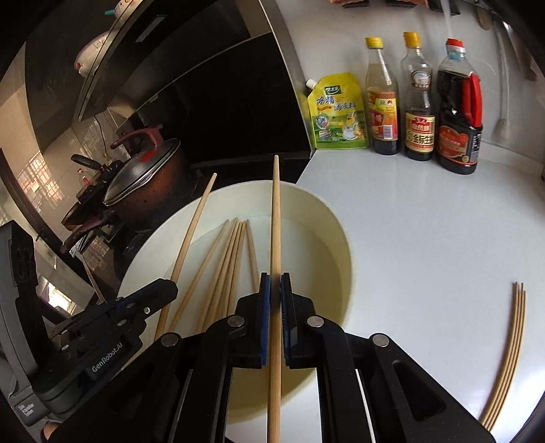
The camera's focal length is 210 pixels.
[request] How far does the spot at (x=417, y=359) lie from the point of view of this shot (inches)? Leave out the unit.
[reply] 5.6
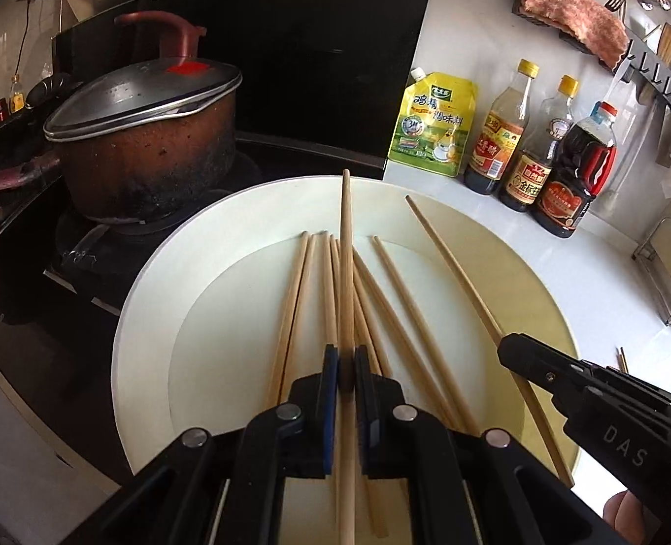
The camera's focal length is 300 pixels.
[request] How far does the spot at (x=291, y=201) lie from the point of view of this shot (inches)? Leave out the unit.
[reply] 9.6
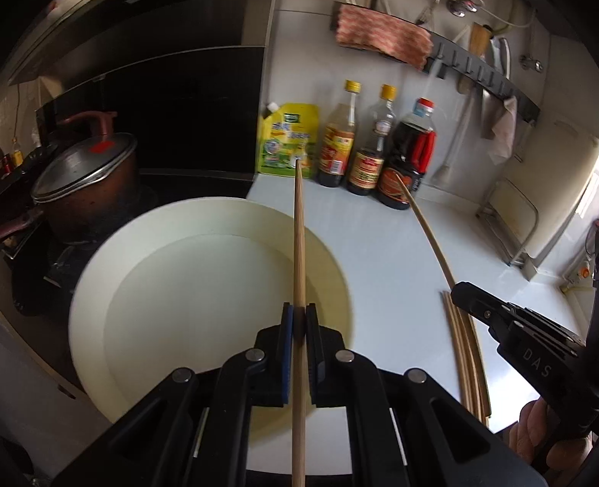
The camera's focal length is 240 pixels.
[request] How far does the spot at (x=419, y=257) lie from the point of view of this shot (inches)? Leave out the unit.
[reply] 15.6
